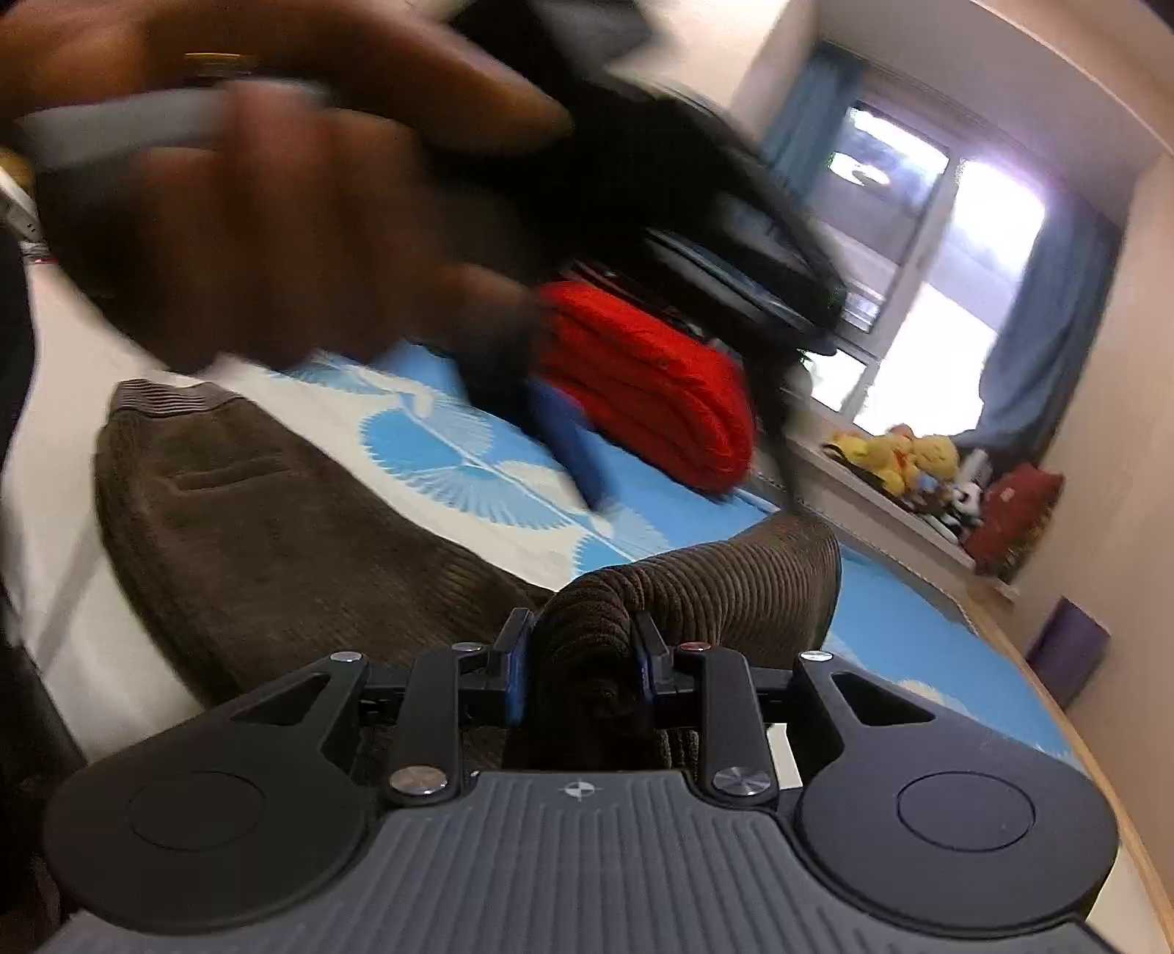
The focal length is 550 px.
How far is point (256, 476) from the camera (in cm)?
36.8
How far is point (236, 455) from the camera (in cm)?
36.9
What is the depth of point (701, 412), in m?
1.02
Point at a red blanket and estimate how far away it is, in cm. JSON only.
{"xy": [666, 395], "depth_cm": 104.1}
